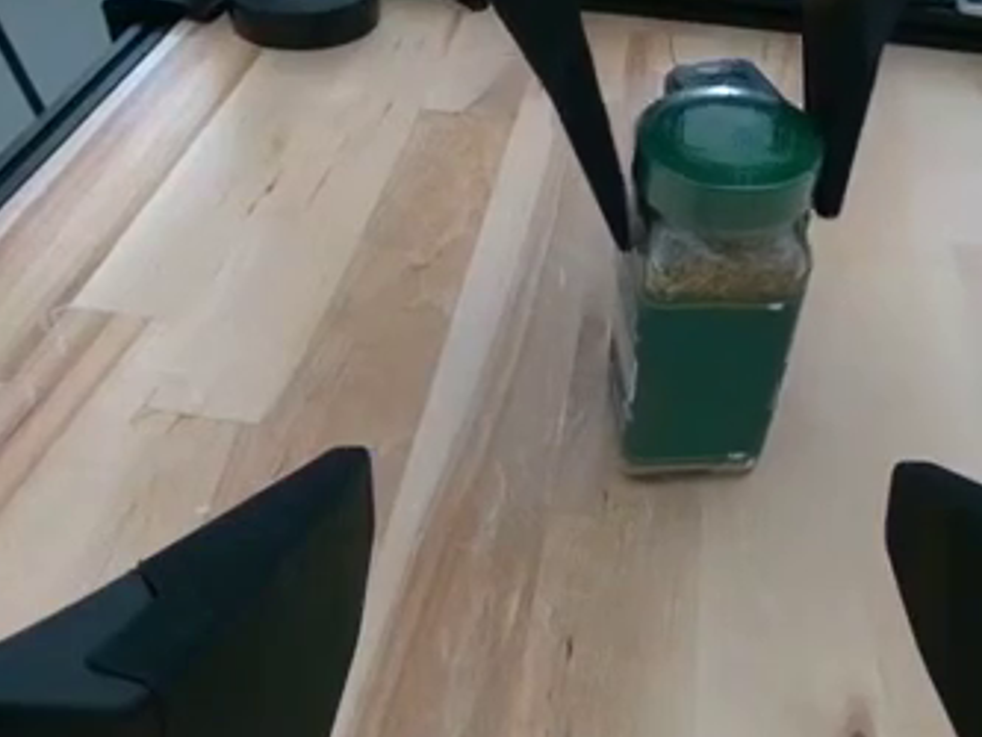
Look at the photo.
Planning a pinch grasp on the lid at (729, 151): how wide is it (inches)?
1.6 inches
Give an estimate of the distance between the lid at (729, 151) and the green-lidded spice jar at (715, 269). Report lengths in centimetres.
2.7 centimetres
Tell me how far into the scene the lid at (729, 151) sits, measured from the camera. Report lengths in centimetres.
21.8 centimetres
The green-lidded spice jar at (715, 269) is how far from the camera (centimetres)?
22.5 centimetres
